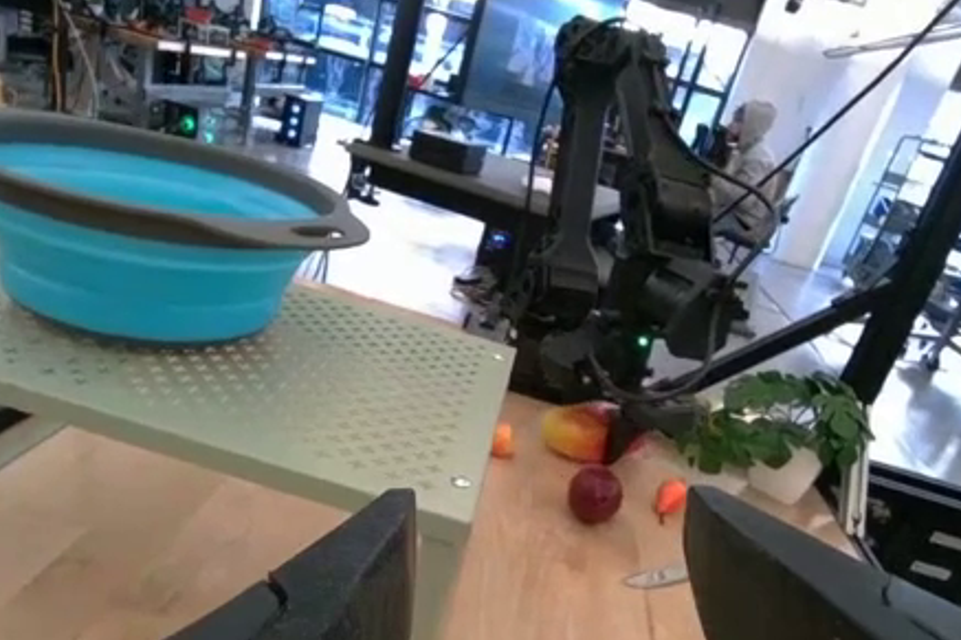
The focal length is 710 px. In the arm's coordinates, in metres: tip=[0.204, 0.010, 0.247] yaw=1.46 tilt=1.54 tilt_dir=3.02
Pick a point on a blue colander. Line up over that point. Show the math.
Blue colander: at (159, 229)
Where the gripper would land: below the picture
Gap right in the picture ≈ -0.141 m
Gap up in the picture ≈ 0.205 m
Picture right, in the arm's axes = (cos(yaw), sin(yaw)) = (cos(1.46), sin(1.46)) = (0.111, 0.994)
Picture up, in the arm's axes = (-sin(yaw), cos(yaw)) = (-0.994, 0.111)
Move = gap right · picture right + gap up · picture up = -0.141 · (0.111, 0.994) + 0.205 · (-0.994, 0.111) = (-0.219, -0.117) m
Target = tip + move = (0.204, 0.010) + (-0.219, -0.117) = (-0.015, -0.107) m
Distance to move = √((-0.219)² + (-0.117)²) = 0.248 m
Lined up before moving (within 0.02 m)? 0.248 ≥ 0.02, so no
